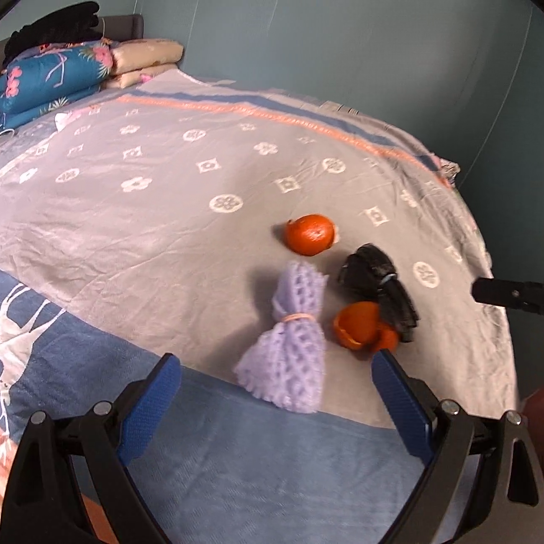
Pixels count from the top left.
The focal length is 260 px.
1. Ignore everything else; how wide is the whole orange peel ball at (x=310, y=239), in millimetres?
65 millimetres
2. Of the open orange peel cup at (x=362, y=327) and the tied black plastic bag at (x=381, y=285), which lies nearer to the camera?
The open orange peel cup
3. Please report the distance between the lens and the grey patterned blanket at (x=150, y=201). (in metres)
0.304 metres
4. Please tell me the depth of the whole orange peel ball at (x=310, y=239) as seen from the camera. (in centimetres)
28.2 centimetres
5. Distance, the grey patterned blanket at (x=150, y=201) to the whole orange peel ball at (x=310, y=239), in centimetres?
21.7 centimetres
